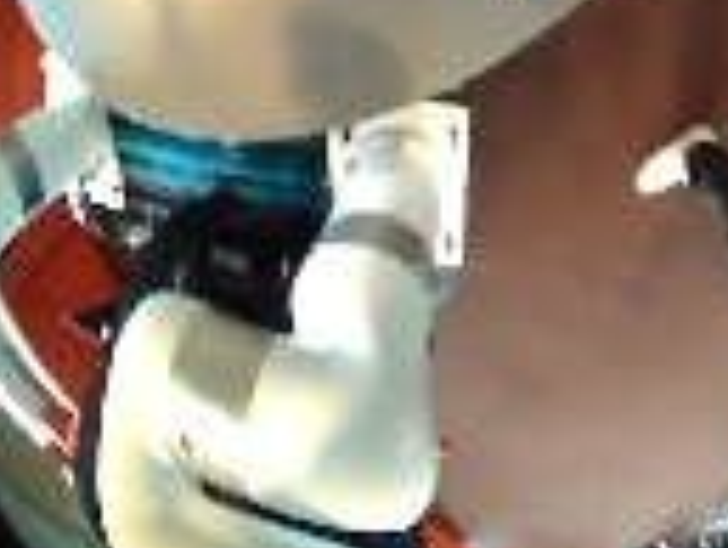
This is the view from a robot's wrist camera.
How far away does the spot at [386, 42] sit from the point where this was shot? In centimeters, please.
30.2 cm

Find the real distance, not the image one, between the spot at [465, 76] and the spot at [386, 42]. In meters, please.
0.066 m

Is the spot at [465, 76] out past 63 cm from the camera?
no

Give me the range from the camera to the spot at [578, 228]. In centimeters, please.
124.5 cm

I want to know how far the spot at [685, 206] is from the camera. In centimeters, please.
109.5 cm

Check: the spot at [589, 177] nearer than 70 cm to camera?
no

